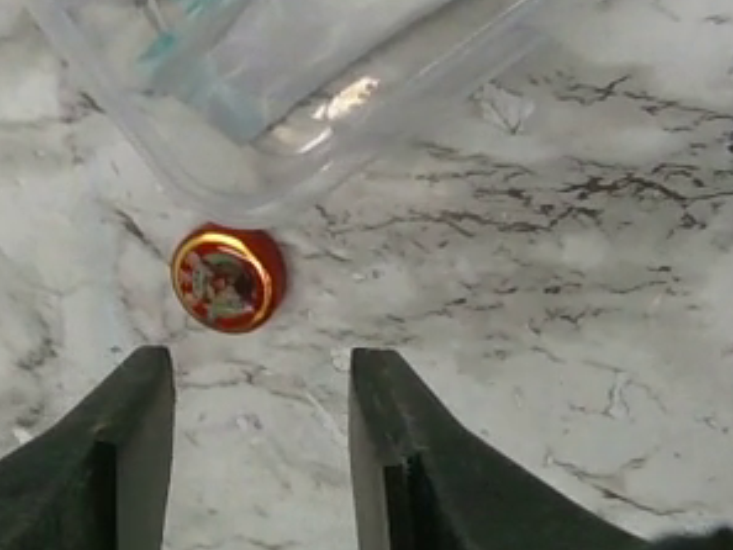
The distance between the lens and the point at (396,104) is 19 centimeters.
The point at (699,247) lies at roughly 19 centimeters from the camera.
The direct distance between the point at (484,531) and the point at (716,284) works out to 13 centimeters.
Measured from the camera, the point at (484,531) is 8 centimeters away.
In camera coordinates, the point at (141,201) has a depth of 22 centimeters.
